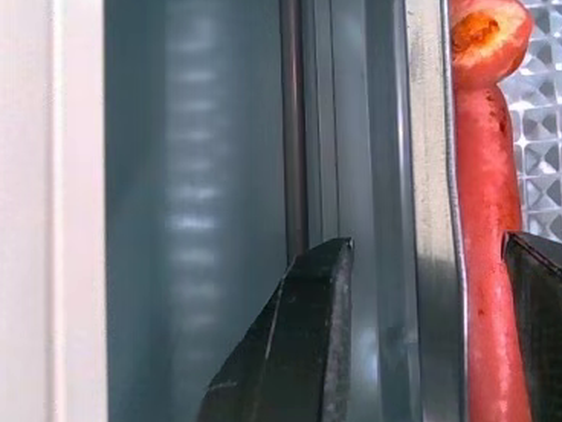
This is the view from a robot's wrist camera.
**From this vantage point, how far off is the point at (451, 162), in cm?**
9 centimetres from the camera.

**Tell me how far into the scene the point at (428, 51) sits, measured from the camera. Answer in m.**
The point at (428, 51) sits about 0.09 metres away.

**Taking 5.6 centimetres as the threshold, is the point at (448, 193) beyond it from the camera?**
yes

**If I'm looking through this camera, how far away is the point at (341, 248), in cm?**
Somewhere near 9 centimetres.

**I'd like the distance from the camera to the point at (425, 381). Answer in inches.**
Depth: 4 inches.

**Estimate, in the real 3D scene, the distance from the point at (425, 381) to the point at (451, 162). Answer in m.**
It comes to 0.03 metres.

